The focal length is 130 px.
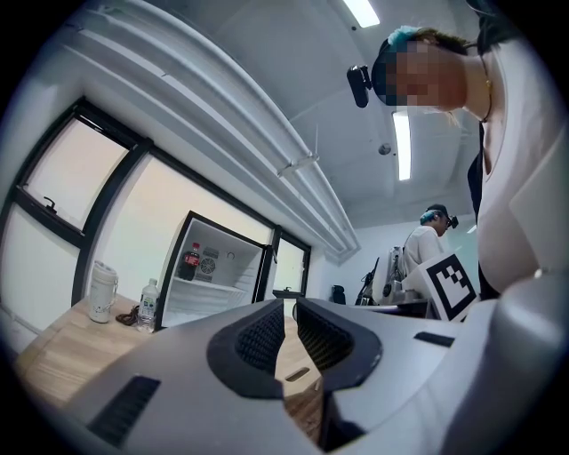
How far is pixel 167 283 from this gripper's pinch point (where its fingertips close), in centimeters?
49.4

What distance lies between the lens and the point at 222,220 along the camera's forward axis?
128.5 cm

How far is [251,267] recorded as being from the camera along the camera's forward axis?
2.261 feet

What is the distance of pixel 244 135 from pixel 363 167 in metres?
2.366

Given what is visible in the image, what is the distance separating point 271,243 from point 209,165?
44.51 inches

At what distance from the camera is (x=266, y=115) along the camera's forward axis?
726 millimetres

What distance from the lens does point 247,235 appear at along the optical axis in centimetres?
150.6

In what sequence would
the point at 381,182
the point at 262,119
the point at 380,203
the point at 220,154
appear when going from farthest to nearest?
the point at 380,203, the point at 381,182, the point at 220,154, the point at 262,119

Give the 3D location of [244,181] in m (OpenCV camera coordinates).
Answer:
(-0.377, -0.420, 1.144)

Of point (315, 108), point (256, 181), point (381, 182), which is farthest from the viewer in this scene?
point (381, 182)

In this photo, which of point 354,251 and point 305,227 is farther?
point 354,251

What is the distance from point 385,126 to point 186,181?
8.992 feet

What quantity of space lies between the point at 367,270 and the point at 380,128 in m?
2.627

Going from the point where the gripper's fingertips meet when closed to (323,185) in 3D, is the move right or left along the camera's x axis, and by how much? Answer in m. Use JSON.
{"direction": "right", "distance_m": 0.369}

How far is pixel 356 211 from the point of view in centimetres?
321.0

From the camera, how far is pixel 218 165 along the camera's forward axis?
0.954 meters

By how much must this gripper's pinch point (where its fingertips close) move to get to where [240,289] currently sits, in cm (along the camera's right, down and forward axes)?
(-25.2, 27.7, 55.7)

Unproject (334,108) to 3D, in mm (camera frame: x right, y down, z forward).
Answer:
(698, -1710, 1477)

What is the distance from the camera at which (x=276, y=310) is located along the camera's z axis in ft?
0.300

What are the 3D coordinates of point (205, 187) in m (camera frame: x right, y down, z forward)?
(-0.772, -0.389, 1.154)

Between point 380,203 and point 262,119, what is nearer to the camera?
point 262,119

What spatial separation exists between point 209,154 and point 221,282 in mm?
941

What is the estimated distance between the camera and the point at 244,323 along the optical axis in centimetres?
6.6

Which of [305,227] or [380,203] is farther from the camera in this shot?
[380,203]

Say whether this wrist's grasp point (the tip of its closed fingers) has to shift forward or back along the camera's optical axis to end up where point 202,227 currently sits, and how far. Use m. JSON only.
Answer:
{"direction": "forward", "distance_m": 0.400}

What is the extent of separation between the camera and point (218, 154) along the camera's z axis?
95.7 centimetres

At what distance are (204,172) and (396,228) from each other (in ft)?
11.411
